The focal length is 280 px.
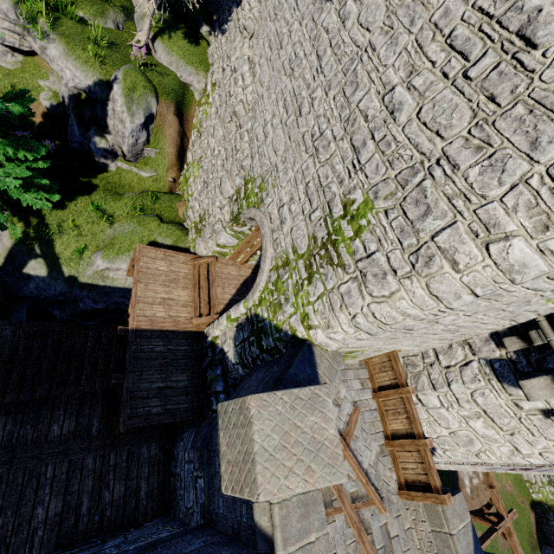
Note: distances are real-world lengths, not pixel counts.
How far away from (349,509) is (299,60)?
11544mm

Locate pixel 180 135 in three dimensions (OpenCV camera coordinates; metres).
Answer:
(-4.31, -6.32, 12.38)

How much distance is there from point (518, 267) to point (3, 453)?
12232 mm

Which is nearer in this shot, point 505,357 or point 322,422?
point 322,422

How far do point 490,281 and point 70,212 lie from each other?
13.3m

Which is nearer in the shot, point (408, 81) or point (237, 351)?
point (408, 81)

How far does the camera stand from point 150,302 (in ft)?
31.2

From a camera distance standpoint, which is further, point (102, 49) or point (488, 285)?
point (102, 49)

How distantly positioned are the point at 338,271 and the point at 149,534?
8.54 meters

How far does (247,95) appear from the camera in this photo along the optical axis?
1061cm

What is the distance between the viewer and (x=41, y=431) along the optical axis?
812cm

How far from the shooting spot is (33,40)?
32.9 feet

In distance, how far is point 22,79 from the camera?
35.5 feet

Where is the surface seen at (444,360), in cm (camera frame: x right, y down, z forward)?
(488, 243, 807)

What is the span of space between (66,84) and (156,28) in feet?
17.3

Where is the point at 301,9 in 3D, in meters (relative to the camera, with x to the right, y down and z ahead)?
(0.75, -8.11, 8.41)

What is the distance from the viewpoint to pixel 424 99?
15.1 ft

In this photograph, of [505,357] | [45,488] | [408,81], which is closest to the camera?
[408,81]

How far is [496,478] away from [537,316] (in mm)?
30970

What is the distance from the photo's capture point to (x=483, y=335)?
7391 mm

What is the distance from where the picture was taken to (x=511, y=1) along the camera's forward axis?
3.76 meters

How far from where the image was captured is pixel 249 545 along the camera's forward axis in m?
4.52

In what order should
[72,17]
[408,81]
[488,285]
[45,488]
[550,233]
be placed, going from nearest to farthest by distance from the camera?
[550,233] → [488,285] → [408,81] → [45,488] → [72,17]
